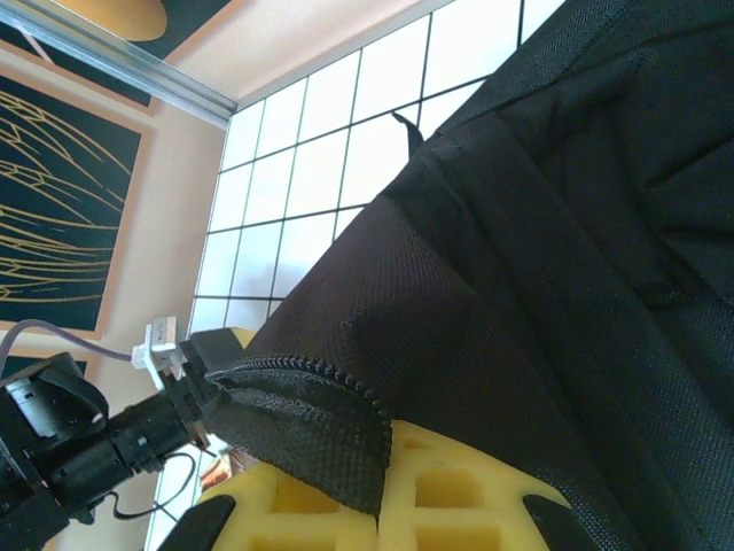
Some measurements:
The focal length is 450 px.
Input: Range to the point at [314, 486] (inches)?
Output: about 2.8 inches
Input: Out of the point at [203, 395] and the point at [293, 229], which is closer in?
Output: the point at [203, 395]
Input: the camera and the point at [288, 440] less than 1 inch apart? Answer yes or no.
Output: no
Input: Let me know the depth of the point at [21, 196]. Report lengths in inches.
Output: about 23.2 inches
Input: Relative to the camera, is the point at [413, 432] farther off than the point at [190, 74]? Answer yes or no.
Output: no
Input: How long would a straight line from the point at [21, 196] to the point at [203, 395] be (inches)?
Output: about 17.1 inches
